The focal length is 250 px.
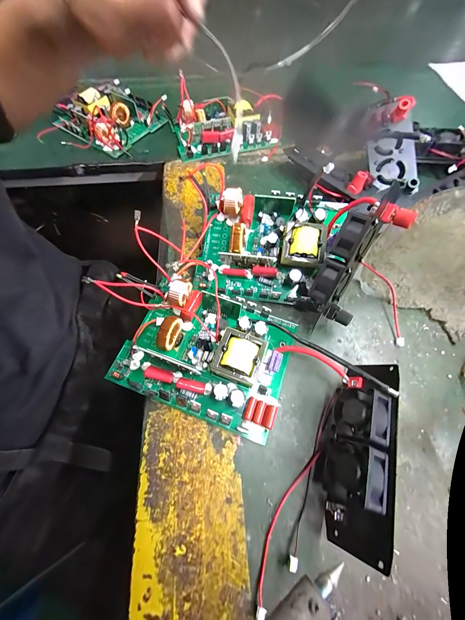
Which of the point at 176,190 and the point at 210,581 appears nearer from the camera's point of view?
the point at 210,581

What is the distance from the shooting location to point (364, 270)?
0.938 feet

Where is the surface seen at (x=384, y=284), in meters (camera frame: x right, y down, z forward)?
(0.174, -0.029, 0.282)

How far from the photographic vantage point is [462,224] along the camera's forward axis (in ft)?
0.64

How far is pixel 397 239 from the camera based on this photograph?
240 millimetres

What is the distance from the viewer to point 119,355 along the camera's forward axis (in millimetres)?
259

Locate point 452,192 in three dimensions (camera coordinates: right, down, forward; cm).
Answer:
(16.1, -8.6, 18.1)

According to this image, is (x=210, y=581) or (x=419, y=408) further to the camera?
(x=419, y=408)

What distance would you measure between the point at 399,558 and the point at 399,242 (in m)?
0.27

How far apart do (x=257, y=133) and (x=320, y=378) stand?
392mm

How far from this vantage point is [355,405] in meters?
0.21

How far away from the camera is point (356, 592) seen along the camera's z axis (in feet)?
0.61

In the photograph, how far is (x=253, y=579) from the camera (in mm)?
190

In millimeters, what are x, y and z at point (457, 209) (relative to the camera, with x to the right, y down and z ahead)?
(164, -74, 180)

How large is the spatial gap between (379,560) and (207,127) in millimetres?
531

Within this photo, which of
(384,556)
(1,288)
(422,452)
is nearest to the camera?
(384,556)

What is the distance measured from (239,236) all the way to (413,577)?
1.049ft

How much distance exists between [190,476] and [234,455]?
0.04m

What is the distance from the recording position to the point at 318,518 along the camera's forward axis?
204 millimetres

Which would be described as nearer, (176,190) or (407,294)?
(407,294)

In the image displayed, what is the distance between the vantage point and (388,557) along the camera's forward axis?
0.520ft

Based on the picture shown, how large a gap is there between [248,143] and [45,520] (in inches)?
23.28

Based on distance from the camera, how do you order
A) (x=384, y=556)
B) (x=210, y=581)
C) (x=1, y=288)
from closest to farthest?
(x=384, y=556)
(x=210, y=581)
(x=1, y=288)
